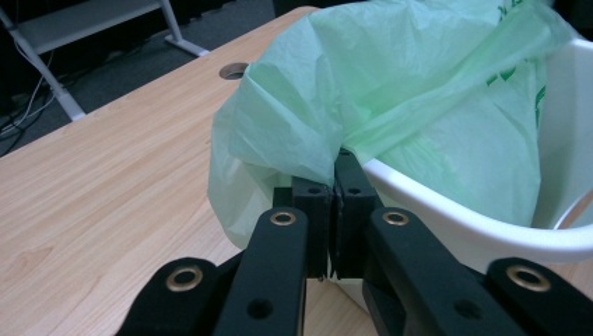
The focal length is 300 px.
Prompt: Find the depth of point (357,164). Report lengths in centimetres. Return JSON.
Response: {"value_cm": 10.3}

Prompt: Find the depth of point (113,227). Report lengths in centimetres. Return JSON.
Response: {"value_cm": 28.0}

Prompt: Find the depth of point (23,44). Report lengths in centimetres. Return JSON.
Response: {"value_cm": 142.9}

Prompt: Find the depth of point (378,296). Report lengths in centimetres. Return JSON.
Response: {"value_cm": 7.5}

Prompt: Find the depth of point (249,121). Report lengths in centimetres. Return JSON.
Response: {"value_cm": 10.1}

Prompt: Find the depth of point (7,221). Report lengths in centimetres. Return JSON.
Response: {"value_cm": 29.4}

